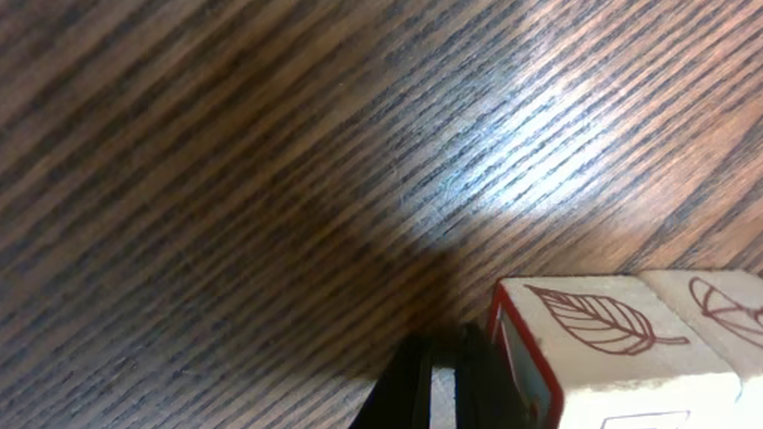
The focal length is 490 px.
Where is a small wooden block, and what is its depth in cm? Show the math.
Position in the image: (624, 384)
Edges: (509, 363), (726, 363)
Apparent size = 726 - 509 = 217 px
Actual size: about 3.3 cm
Depth = focal length * actual size / apparent size = 490 * 3.3 / 217 = 7.5 cm
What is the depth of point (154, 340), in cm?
8.3
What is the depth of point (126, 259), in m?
0.076
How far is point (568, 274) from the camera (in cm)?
9.6
